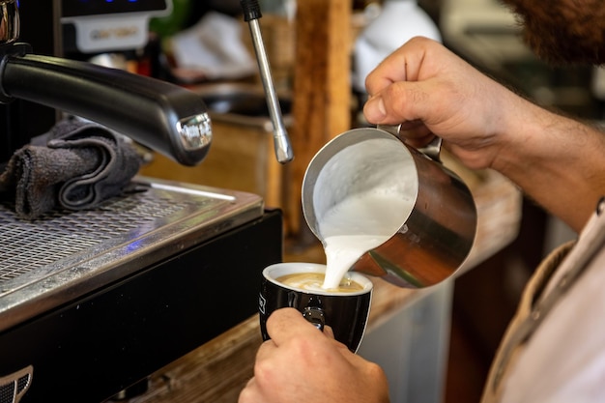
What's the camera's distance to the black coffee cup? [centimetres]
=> 91.1 centimeters
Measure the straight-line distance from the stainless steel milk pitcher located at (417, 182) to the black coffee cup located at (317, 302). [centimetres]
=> 15.3 centimeters
